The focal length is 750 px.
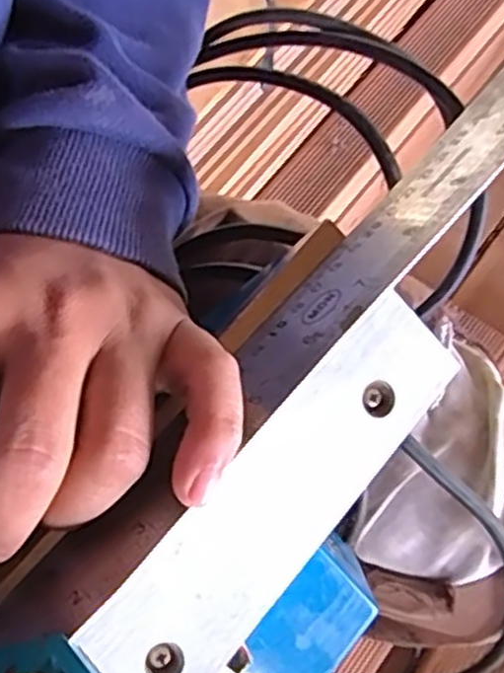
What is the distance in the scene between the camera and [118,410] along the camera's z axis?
197 mm

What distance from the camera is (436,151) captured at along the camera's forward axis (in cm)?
27.8

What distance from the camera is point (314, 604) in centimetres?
26.5

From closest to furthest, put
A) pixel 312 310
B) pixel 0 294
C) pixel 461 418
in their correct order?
pixel 0 294 → pixel 312 310 → pixel 461 418

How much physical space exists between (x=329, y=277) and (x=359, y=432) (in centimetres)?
5.6

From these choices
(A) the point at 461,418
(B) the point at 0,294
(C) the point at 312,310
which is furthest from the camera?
(A) the point at 461,418

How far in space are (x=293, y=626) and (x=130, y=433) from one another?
11.2cm

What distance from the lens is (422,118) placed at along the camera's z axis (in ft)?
2.83

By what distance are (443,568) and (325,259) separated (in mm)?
161

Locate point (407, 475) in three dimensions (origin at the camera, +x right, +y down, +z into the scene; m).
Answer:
(0.067, 0.061, 0.333)

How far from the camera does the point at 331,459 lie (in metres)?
0.26

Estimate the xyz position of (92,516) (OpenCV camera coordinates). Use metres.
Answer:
(-0.044, 0.049, 0.199)

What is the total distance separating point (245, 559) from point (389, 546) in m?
0.11

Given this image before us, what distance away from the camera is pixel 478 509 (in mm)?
318

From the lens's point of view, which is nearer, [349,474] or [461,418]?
[349,474]

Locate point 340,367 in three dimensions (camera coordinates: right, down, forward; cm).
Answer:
(3.0, 1.1, 26.6)

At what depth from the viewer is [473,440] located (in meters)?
0.34

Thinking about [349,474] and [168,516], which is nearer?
[168,516]

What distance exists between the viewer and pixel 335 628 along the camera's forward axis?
0.885ft

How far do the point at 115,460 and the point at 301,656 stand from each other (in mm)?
121

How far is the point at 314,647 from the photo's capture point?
26.6 centimetres

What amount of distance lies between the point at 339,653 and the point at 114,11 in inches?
9.98

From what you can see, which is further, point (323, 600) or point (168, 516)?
point (323, 600)
